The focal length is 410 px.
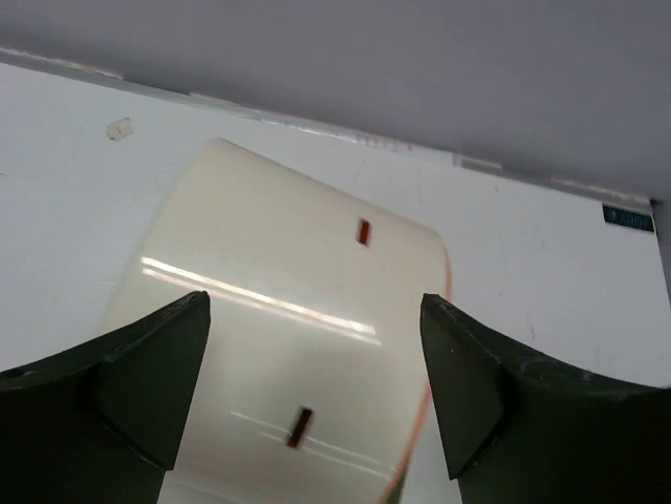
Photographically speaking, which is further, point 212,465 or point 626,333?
point 626,333

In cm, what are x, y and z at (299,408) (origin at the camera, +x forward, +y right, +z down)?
(20.0, -1.4, 7.4)

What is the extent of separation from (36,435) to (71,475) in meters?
0.02

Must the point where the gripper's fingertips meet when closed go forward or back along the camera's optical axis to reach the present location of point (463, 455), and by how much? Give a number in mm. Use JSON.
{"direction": "back", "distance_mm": 48}

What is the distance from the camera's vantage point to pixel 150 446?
0.10 metres

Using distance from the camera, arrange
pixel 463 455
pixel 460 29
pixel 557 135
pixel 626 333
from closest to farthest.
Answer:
pixel 463 455, pixel 460 29, pixel 557 135, pixel 626 333

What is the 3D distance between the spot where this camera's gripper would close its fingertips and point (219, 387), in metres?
0.08

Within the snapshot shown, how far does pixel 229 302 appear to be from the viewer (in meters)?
0.21

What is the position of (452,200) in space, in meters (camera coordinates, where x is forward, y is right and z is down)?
(0.576, 0.175, -0.078)

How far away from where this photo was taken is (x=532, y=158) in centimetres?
61.0

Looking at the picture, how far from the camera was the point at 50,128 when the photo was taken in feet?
1.46

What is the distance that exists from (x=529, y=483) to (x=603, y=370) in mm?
624

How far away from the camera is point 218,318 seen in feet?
0.66

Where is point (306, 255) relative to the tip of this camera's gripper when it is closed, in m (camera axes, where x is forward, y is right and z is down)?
(0.080, -0.006, -0.017)

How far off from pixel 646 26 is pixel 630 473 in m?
0.49

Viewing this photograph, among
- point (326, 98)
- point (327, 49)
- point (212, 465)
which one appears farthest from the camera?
point (326, 98)

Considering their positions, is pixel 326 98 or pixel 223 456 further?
pixel 326 98

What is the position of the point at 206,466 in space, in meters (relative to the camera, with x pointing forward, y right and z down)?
(0.189, -0.056, 0.097)

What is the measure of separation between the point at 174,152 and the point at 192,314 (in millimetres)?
398

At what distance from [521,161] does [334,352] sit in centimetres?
53.9

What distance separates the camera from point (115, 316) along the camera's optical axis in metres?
0.19

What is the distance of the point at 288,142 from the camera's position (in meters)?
0.53

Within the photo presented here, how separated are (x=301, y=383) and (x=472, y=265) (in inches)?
16.28

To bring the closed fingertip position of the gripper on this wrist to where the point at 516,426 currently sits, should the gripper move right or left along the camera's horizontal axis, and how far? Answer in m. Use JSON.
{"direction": "right", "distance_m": 0.039}

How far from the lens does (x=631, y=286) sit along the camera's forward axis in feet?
2.08

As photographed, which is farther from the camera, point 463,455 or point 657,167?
point 657,167

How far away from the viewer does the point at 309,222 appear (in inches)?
9.37
